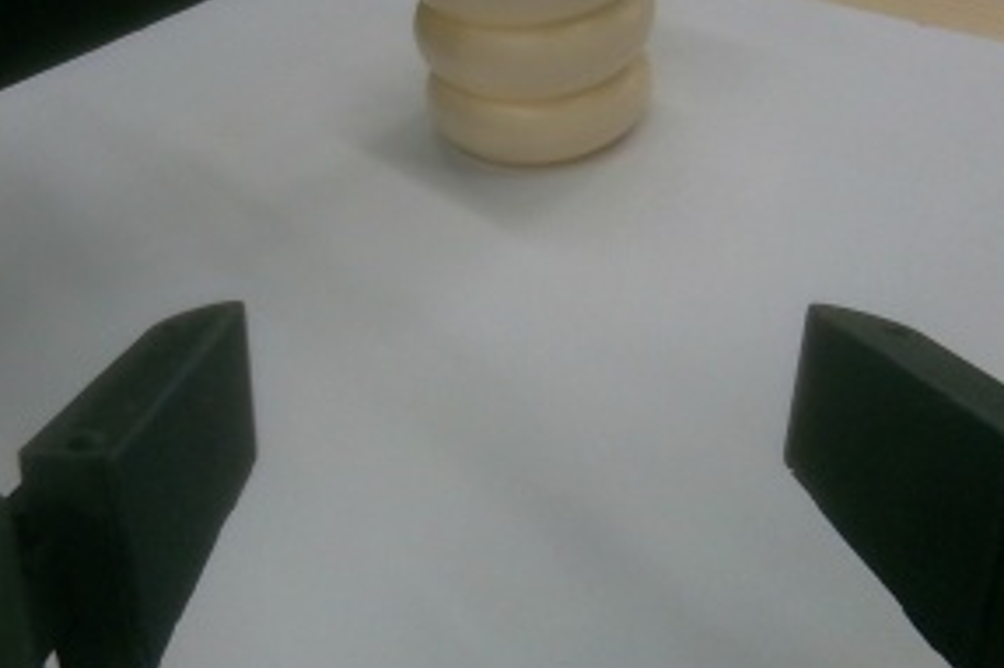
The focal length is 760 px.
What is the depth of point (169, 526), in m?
0.076
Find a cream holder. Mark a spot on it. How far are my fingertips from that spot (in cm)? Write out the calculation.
Where the fingertips would meet: at (510, 338), depth: about 11.2 cm
Cream holder: at (536, 8), depth: about 28.0 cm
Forward = object depth - fingertip depth = 28.0 - 11.2 = 16.8 cm
Right of the fingertips: about 2.3 cm
Down from the fingertips: about -11.2 cm
Total distance = sqrt(forward^2 + right^2 + down^2) = sqrt(16.8^2 + 2.3^2 + (-11.2)^2) = 20.3 cm
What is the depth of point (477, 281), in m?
0.289
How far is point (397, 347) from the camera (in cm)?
27.0
